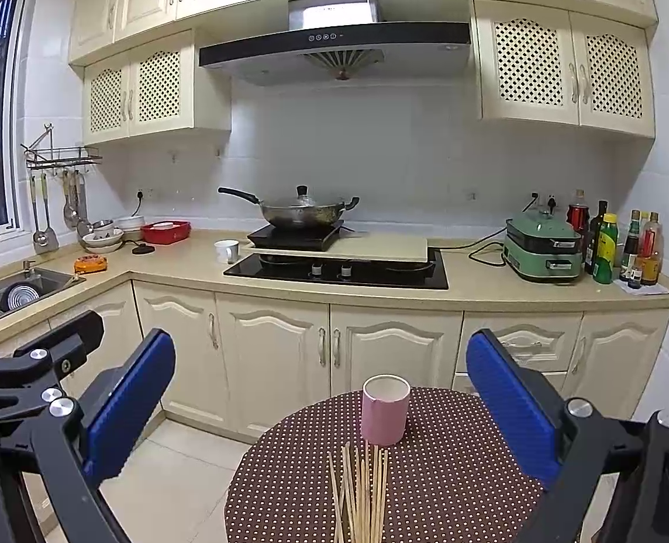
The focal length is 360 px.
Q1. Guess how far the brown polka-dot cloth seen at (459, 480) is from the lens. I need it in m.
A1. 0.489 metres.

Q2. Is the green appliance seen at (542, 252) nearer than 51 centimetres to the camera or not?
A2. No.

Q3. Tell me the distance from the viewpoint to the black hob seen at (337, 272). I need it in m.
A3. 1.206 metres.

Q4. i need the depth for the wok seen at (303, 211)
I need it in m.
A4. 1.220 metres.

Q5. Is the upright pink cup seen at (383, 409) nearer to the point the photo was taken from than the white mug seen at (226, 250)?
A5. Yes.

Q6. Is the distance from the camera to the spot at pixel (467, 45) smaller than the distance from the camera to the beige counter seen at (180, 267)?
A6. Yes.

